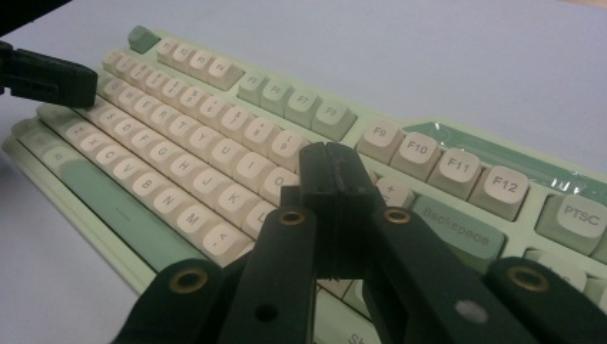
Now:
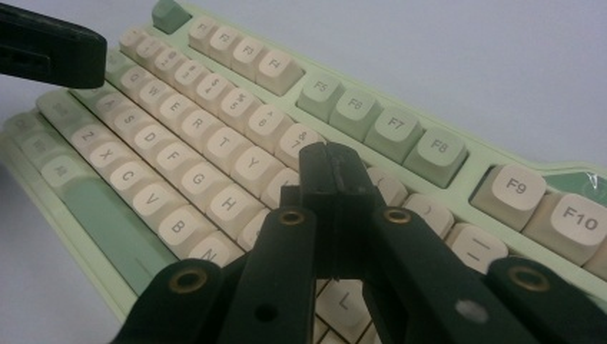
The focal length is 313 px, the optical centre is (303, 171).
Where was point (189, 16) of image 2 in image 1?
[158, 39]
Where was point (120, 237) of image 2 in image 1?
[104, 196]
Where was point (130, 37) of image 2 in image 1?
[111, 57]
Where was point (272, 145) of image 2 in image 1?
[217, 124]
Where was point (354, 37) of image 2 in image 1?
[293, 48]
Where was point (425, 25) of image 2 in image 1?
[349, 34]
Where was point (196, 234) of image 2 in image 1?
[160, 187]
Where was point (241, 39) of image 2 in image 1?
[195, 51]
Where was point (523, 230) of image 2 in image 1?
[388, 163]
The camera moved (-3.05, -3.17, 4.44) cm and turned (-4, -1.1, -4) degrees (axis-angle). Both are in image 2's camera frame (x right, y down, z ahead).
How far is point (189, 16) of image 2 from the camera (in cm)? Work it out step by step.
Same point in image 1: (158, 39)
Lens distortion: small
With the camera's turn undone = (158, 39) rotated by (4, 1.1, 4) degrees = (171, 4)
Parallax in x = 171 - 189 = -18 px
Pixels from centre = 171 - 303 = -132 px
Depth = (focal length * move right - pixels from centre * move ahead) / parallax = (313 * (-3.05) - (-132) * 4.44) / (-18) = (-954.65 - (-586.08)) / (-18) = -368.57 / (-18) = 20.5 cm
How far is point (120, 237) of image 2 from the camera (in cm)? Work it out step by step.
Same point in image 1: (104, 196)
Lens distortion: small
With the camera's turn undone = (104, 196) rotated by (4, 1.1, 4) degrees = (112, 160)
Parallax in y = 160 - 237 = -77 px
Pixels from centre = 160 - 171 = -11 px
Depth = (focal length * move down - pixels from centre * move ahead) / parallax = (313 * (-3.17) - (-11) * 4.44) / (-77) = (-992.21 - (-48.84)) / (-77) = -943.37 / (-77) = 12.3 cm
